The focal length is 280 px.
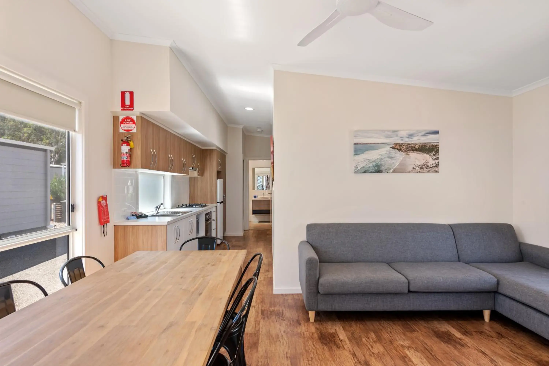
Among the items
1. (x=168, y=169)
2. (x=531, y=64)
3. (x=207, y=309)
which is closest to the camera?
(x=207, y=309)

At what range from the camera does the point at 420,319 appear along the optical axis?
270 centimetres

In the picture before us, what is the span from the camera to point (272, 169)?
4297mm

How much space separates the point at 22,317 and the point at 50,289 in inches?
63.9

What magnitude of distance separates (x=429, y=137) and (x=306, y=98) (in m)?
1.56

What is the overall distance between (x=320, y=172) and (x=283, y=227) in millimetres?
811

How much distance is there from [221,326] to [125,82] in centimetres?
287

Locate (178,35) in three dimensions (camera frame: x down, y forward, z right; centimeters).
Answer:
(-154, 293, -100)

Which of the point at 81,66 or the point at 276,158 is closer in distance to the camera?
the point at 81,66

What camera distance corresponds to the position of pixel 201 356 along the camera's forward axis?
90 centimetres

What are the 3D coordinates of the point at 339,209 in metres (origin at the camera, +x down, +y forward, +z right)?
(0.32, 3.41, 0.78)

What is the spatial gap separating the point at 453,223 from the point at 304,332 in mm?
2285

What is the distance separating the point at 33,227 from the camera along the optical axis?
2252mm

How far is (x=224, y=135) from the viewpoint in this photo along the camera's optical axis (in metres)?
6.71

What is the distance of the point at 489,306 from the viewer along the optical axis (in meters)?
2.61

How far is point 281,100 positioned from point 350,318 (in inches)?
98.8

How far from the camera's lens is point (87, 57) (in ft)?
8.83

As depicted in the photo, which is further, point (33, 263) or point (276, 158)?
point (276, 158)

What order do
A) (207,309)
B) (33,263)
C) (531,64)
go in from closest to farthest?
(207,309), (33,263), (531,64)

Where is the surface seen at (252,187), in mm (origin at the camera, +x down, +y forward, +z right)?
(153, 10492, -829)

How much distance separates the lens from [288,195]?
11.1 ft

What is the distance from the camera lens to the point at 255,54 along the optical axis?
319cm
